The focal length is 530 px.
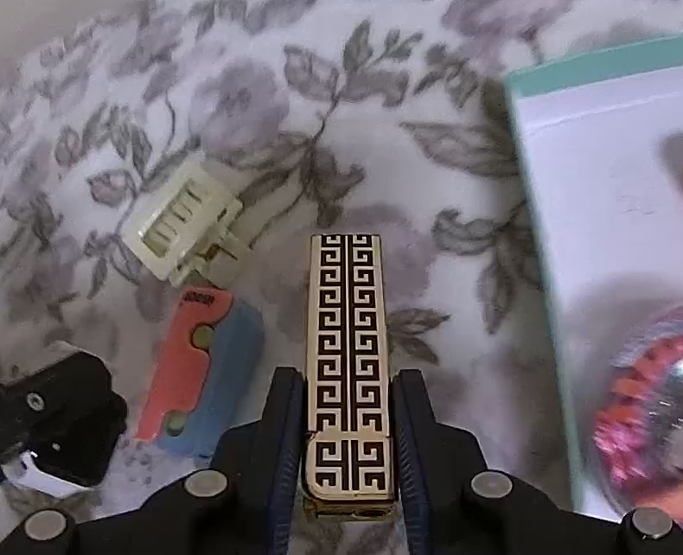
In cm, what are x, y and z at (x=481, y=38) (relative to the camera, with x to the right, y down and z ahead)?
(6.8, -11.6, 23.5)

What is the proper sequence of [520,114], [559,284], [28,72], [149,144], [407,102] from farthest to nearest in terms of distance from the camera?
1. [28,72]
2. [149,144]
3. [407,102]
4. [520,114]
5. [559,284]

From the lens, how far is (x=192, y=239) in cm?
22.7

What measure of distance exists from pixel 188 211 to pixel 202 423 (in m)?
0.094

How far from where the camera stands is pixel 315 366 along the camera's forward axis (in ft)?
0.380

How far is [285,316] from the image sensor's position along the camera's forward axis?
22.0cm

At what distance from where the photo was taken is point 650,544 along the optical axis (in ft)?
0.194

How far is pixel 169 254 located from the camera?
0.751ft

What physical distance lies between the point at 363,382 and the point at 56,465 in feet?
0.375

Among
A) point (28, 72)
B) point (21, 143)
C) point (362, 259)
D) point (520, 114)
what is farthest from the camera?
point (28, 72)

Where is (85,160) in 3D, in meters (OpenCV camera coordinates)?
(-0.178, -0.079, 0.333)

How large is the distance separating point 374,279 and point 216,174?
16.3 centimetres

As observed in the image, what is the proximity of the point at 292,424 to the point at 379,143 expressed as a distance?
6.41 inches

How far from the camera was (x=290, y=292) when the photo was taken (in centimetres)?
22.4

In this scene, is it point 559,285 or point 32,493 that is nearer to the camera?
point 559,285

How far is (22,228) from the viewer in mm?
337

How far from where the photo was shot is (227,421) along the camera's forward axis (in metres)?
0.208

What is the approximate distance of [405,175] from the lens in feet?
0.730

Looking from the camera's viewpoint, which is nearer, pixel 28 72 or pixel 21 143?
pixel 21 143

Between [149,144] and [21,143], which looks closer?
[149,144]

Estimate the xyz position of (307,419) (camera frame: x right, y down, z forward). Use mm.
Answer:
(-7, 29, 106)

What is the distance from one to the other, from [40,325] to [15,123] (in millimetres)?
254

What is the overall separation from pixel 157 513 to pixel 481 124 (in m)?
0.197
